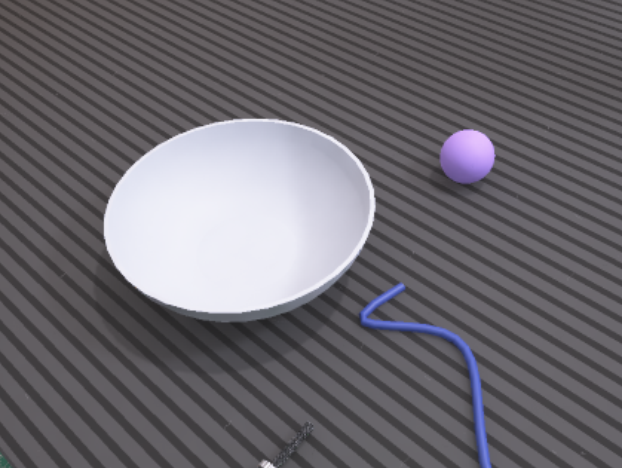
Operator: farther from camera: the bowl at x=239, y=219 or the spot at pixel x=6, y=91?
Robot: the spot at pixel x=6, y=91
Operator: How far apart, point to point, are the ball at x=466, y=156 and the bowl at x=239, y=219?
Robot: roughly 6.8 inches
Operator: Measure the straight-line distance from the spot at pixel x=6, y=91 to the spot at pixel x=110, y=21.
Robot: roughly 5.6 inches
